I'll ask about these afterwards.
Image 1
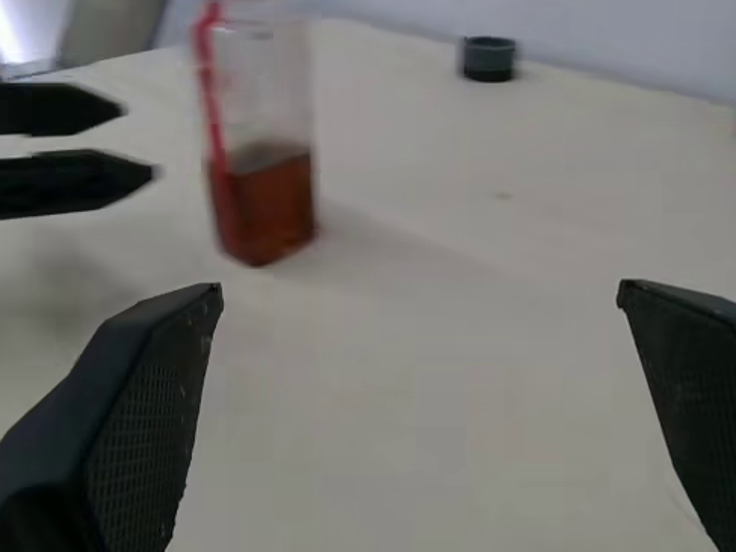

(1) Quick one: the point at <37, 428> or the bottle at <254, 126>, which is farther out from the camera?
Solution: the bottle at <254, 126>
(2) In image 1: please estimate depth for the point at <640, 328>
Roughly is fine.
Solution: 10 centimetres
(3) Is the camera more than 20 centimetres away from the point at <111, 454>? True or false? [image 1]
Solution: false
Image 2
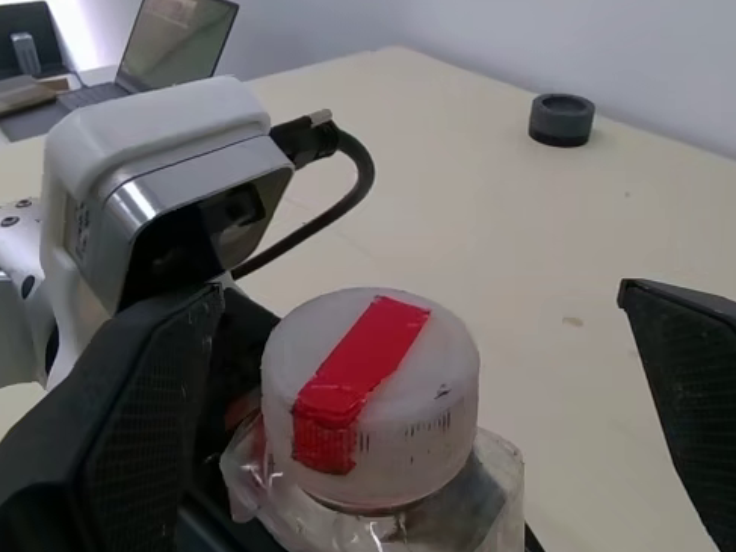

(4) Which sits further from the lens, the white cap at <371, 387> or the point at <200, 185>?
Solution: the point at <200, 185>
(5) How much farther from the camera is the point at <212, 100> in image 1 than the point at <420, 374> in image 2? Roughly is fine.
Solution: 21 centimetres
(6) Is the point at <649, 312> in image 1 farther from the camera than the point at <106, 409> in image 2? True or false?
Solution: true
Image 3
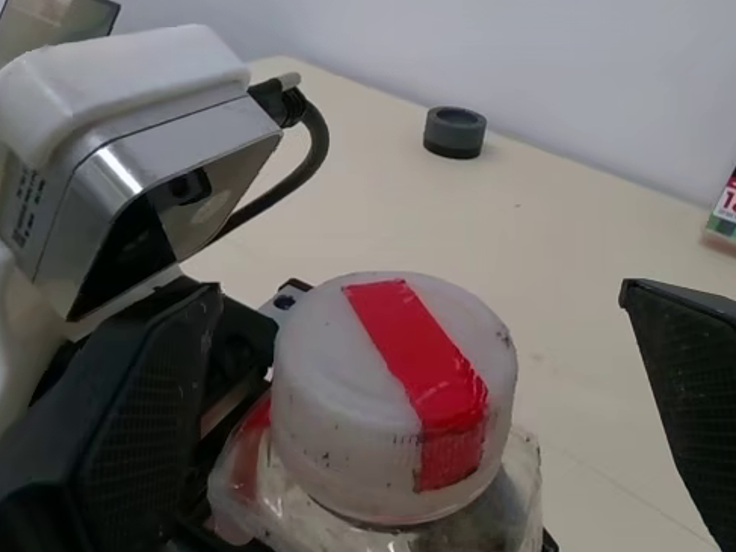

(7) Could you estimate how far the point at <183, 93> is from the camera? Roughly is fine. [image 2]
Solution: 13 centimetres
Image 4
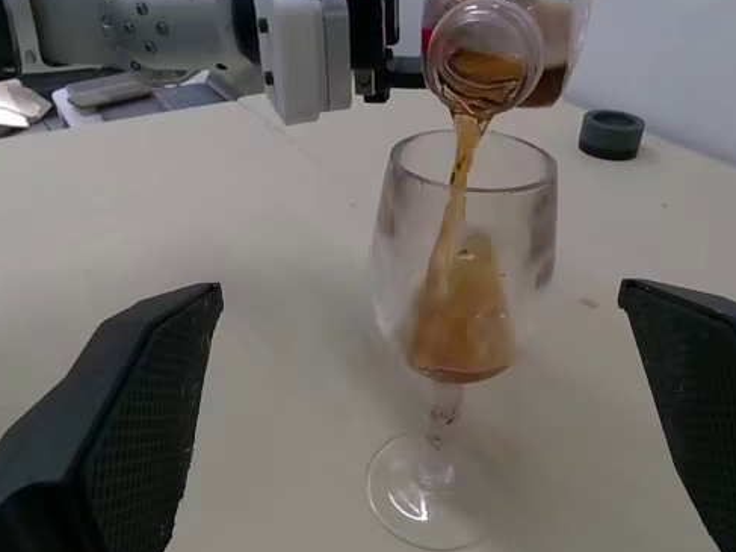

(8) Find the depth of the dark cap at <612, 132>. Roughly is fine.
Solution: 62 centimetres
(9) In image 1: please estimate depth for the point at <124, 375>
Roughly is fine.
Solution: 7 centimetres
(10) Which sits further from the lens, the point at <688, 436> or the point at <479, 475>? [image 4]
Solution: the point at <479, 475>
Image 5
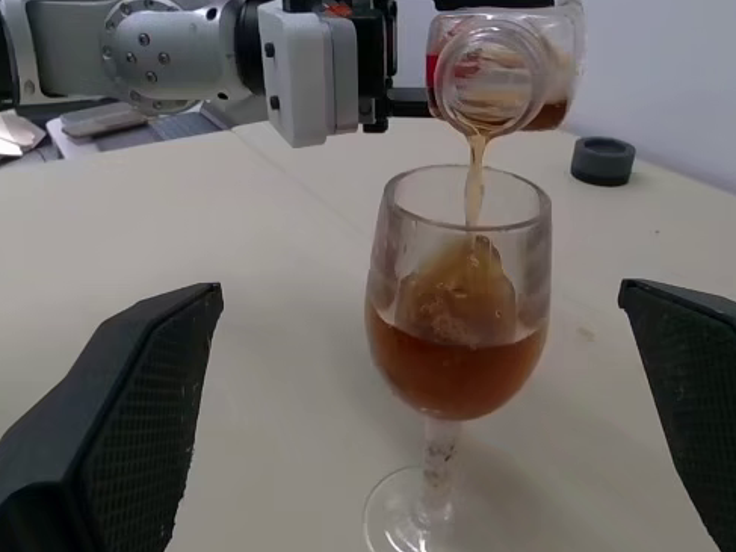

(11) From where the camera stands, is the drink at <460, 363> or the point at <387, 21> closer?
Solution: the drink at <460, 363>
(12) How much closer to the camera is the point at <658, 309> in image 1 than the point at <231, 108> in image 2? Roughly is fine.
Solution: 3 centimetres
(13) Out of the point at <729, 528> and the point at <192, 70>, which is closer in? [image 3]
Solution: the point at <729, 528>
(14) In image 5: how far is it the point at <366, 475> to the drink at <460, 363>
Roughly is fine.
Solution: 14 centimetres
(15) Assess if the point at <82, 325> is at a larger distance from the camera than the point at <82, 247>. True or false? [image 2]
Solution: true
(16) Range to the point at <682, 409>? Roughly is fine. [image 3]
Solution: 9 centimetres
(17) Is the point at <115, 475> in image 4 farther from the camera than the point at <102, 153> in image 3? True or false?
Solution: false
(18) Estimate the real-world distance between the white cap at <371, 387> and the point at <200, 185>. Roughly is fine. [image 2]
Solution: 5 centimetres
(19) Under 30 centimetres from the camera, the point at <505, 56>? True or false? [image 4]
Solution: true
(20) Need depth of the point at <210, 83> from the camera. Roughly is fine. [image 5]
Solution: 27 centimetres
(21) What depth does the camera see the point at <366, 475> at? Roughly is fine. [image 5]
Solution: 32 centimetres
